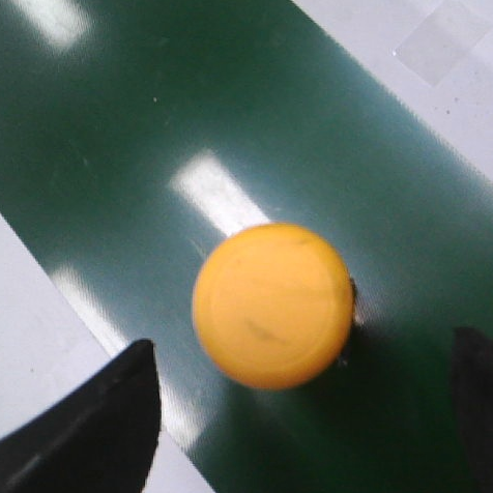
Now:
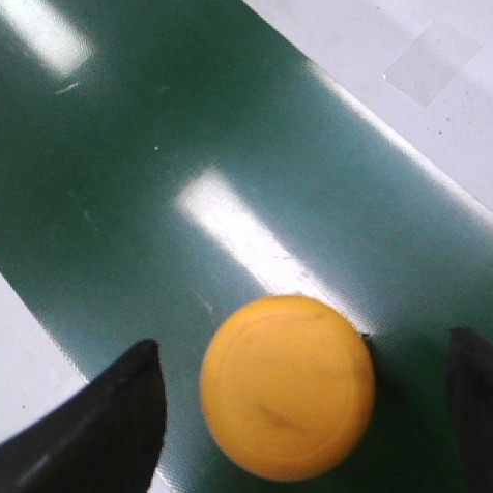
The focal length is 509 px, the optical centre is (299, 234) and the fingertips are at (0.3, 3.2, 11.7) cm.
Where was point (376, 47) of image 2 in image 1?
[387, 23]
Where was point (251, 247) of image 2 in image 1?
[245, 197]
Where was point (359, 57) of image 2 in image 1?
[370, 32]
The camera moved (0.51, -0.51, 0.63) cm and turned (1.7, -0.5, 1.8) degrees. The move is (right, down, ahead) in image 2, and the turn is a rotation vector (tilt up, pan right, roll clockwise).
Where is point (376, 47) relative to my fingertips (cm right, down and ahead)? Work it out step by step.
Same point in image 1: (387, 23)
Lens distortion: small
Without the rotation = (387, 23) rotated by (-1.7, 0.5, -1.8) degrees = (384, 38)
Disparity in y = 38 − 47 = -9 px, too small to triangulate
Depth by eye ≈ 28.6 cm
Right of the camera = (x − centre x) × depth / focal length = (376 − 299) × 28.6 / 509 = 4.3 cm
Down from the camera = (y − centre y) × depth / focal length = (47 − 234) × 28.6 / 509 = -10.5 cm
From the fingertips = (right, down, depth) − fingertips = (4.3, -10.5, 28.6) − (0.3, 3.2, 11.7) = (4.0, -13.7, 16.9) cm
Between the fingers? no
